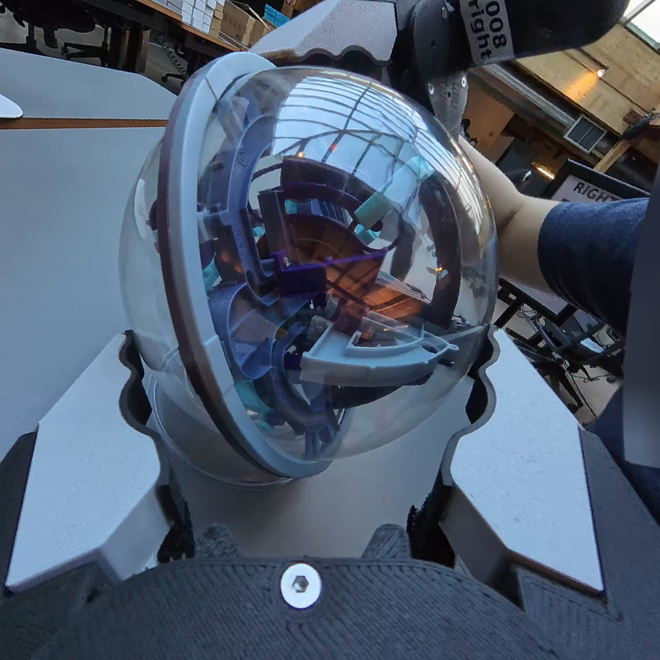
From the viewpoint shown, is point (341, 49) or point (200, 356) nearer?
point (200, 356)

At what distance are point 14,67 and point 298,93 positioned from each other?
0.53 metres

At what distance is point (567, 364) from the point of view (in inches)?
110.21

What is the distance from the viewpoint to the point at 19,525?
0.187 feet

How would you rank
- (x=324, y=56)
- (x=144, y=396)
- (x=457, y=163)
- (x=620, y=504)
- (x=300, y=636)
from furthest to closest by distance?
(x=324, y=56), (x=457, y=163), (x=144, y=396), (x=620, y=504), (x=300, y=636)

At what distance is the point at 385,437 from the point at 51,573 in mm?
97

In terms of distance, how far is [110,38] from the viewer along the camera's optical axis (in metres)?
2.57

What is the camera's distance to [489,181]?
38.5 cm

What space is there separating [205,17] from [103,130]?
3.30 meters

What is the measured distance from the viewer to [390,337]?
10.3cm

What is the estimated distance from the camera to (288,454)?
4.31 inches

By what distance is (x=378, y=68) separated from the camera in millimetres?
200

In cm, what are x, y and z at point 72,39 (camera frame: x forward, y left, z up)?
(301.6, 225.4, 252.5)

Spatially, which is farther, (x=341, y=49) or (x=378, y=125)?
(x=341, y=49)

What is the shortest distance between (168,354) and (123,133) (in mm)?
459

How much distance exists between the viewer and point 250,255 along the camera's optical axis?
0.316 ft

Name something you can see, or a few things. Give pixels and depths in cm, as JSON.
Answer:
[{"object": "pale grey tabletop", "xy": [13, 248], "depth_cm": 20.3}]

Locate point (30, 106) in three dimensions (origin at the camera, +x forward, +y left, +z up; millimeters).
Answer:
(351, 311, 230)
